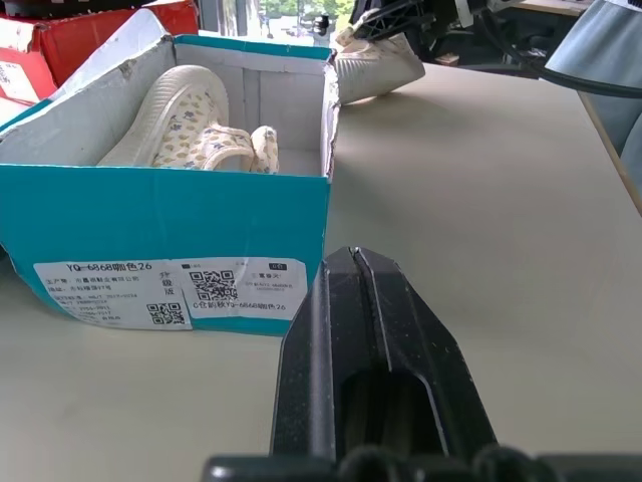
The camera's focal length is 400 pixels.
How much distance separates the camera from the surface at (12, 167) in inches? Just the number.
4.9
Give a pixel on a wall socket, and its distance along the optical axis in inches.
No wall socket in view.
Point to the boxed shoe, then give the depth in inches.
(186, 119), 8.5 inches
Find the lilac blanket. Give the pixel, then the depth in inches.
No lilac blanket in view.
